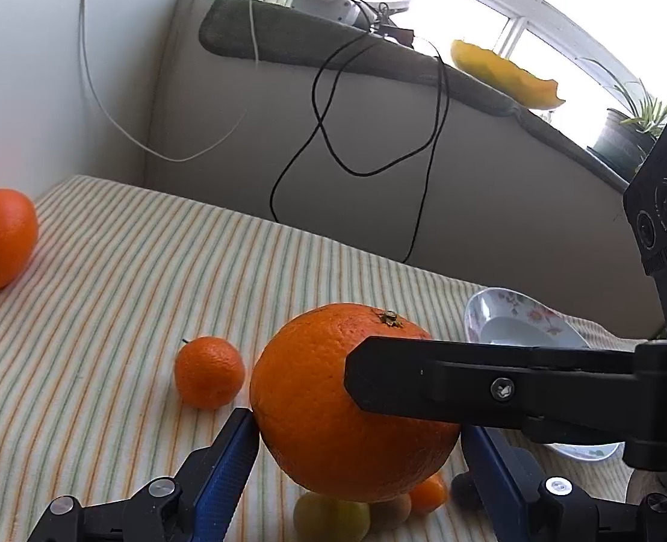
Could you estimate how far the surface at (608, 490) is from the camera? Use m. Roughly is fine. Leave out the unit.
0.20
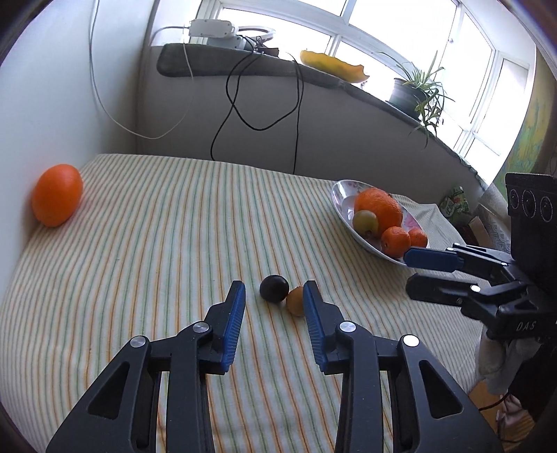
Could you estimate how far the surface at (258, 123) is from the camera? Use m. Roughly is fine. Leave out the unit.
0.46
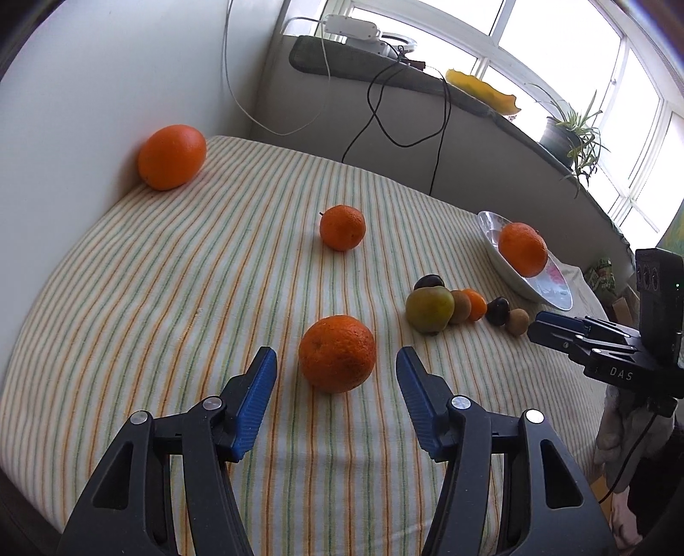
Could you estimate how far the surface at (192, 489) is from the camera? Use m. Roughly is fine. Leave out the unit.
0.04
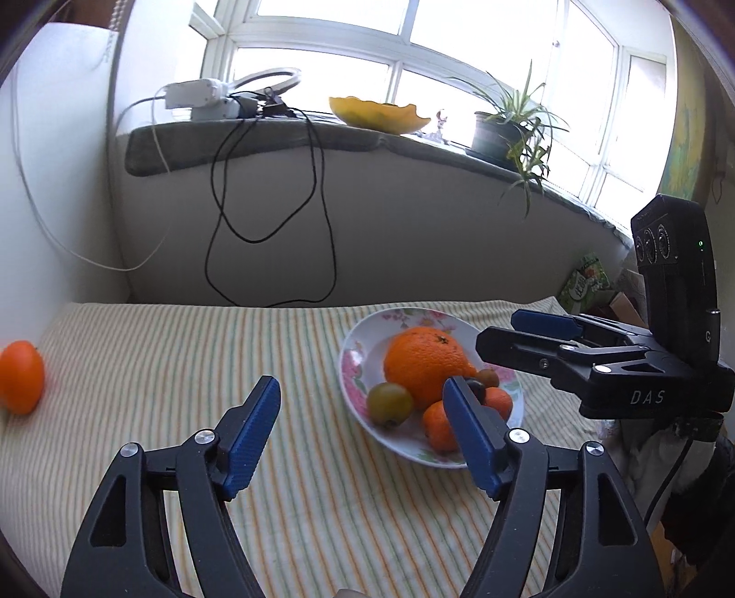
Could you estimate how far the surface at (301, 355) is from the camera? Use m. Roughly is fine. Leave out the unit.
0.27
